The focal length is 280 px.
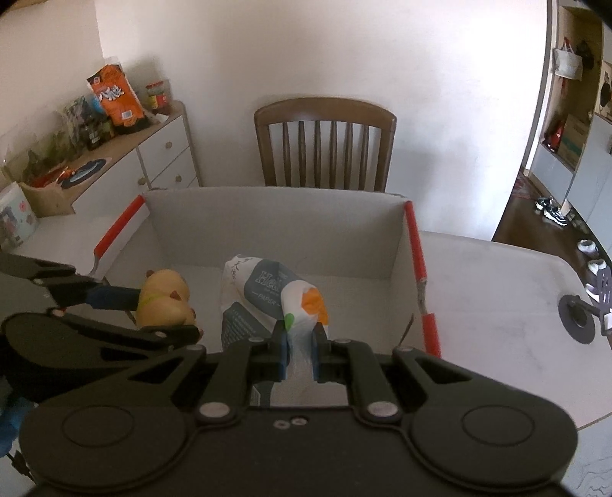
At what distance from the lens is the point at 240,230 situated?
0.940ft

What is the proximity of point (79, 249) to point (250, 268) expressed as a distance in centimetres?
40.0

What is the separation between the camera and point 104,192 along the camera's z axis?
57.6 centimetres

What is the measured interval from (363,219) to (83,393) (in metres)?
0.24

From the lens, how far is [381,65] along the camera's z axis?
705mm

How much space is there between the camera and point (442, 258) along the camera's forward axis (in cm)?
33.0

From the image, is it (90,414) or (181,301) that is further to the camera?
(181,301)

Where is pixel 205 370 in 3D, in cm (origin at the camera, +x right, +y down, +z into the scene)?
(-2.9, 3.4, 8.0)

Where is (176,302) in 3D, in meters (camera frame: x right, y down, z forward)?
(-0.092, 0.030, 0.195)

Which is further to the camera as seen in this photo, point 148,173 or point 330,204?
point 148,173

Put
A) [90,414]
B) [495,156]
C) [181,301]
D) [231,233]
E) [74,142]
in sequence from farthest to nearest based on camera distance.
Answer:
[495,156]
[74,142]
[231,233]
[181,301]
[90,414]

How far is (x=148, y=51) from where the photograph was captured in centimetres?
71.0

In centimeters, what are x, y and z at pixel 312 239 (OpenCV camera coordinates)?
(1.2, -2.2, 28.0)

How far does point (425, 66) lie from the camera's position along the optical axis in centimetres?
67.2

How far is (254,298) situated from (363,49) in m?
0.86

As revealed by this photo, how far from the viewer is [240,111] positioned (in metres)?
0.89

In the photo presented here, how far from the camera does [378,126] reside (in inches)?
31.01

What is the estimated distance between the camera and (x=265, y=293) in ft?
0.57

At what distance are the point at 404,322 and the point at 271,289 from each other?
0.344 ft

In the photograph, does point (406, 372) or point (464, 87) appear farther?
point (464, 87)

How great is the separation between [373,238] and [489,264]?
193 mm

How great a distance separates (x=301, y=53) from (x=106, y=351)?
929mm

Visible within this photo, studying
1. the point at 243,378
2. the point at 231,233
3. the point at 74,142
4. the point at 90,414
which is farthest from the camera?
the point at 74,142
